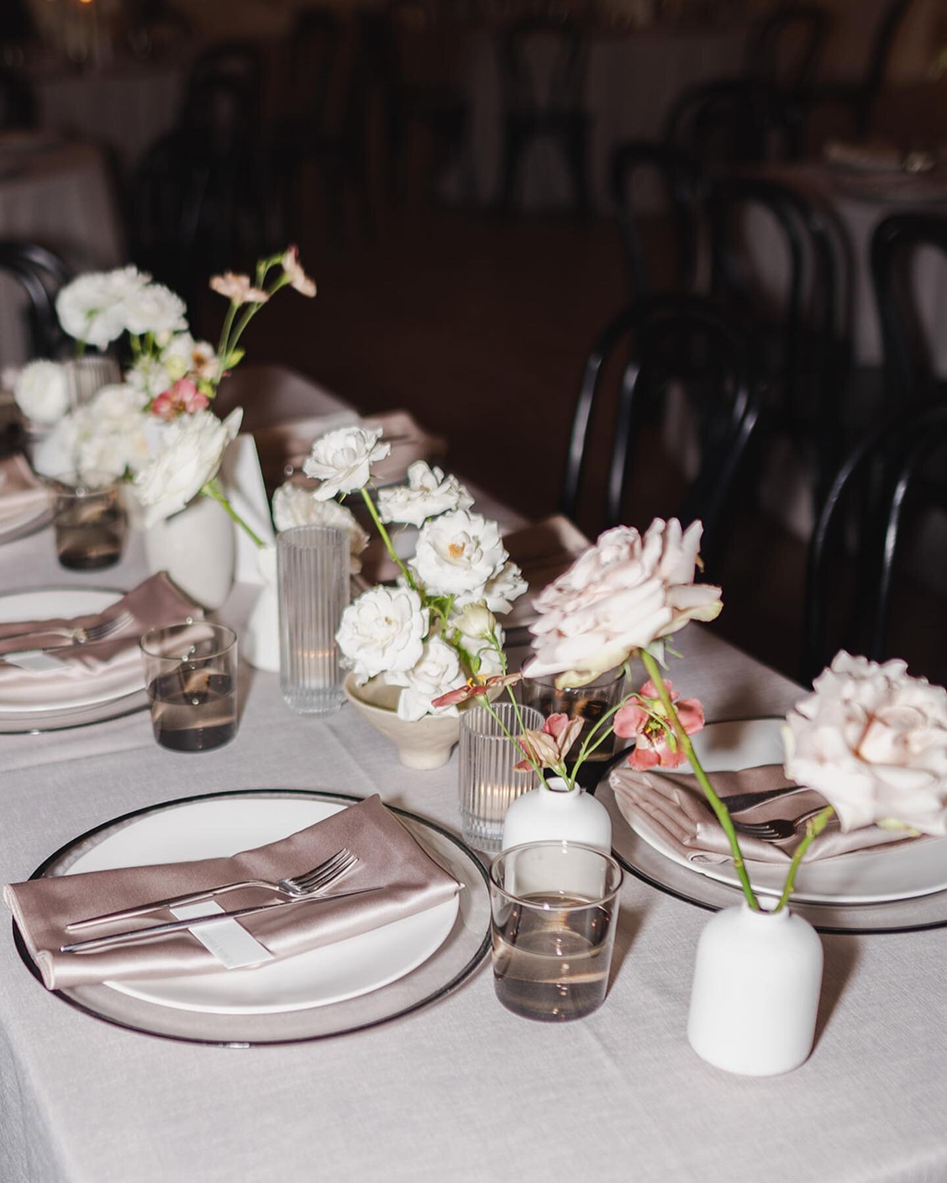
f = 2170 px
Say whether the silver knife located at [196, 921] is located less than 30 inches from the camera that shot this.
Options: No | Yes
No
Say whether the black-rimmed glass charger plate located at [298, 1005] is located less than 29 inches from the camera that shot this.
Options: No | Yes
No
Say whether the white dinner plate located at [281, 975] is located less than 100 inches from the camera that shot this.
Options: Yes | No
Yes
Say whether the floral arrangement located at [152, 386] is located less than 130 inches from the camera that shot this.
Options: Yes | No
Yes
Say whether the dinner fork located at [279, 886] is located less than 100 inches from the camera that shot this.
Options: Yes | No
Yes
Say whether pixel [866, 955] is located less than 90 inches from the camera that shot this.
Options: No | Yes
Yes
